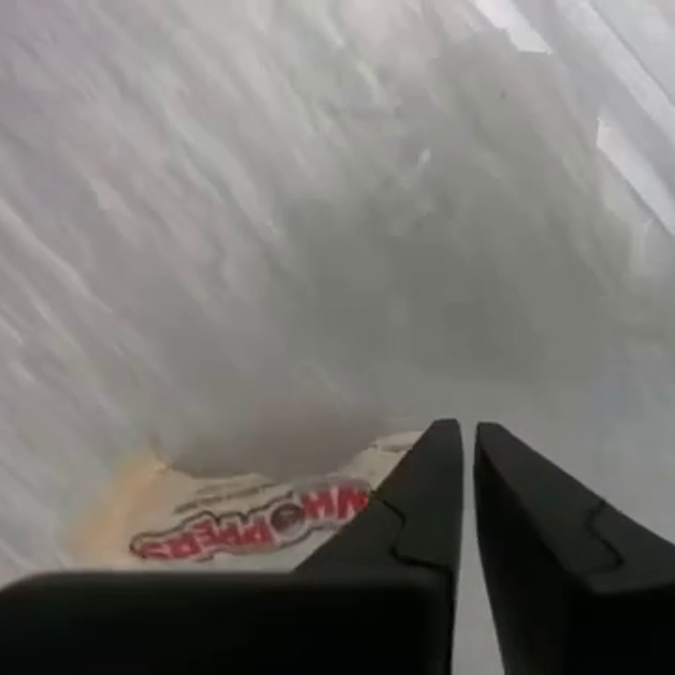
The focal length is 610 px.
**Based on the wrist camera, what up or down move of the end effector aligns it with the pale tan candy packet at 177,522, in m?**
Down: 0.033 m

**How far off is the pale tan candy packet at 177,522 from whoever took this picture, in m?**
0.141 m

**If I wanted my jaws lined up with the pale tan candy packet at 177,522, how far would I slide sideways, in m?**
Left: 0.066 m

